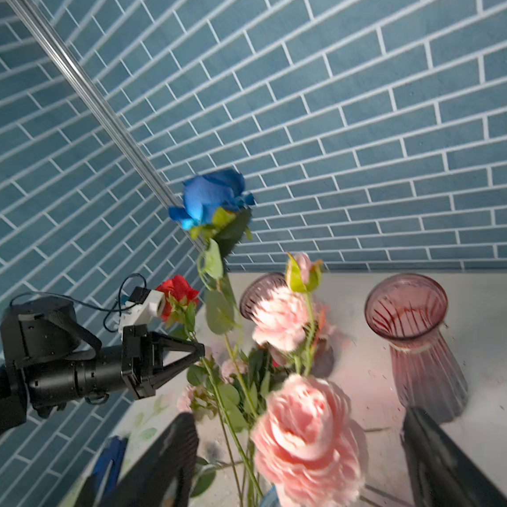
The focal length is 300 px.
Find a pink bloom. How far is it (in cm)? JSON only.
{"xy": [281, 314], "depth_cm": 25.1}
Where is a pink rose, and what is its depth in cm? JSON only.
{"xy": [307, 437], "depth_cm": 18.2}
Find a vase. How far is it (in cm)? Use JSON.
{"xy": [408, 301], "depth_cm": 40.2}
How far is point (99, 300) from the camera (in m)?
0.788
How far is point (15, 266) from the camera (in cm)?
65.6
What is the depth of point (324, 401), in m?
0.192
